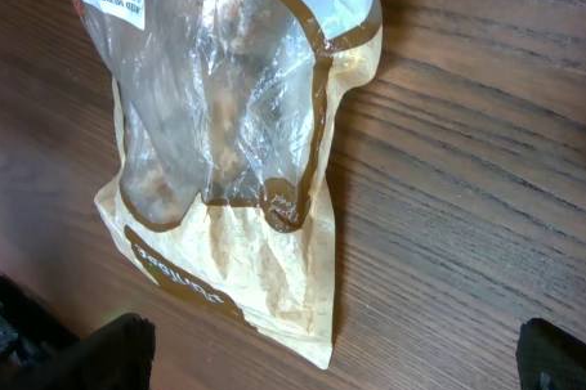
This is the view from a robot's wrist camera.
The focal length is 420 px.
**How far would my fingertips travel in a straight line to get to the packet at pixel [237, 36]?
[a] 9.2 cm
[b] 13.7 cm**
a

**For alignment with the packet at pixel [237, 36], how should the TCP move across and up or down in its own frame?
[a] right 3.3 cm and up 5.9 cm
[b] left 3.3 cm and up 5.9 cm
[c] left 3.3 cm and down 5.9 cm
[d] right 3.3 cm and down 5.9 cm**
b

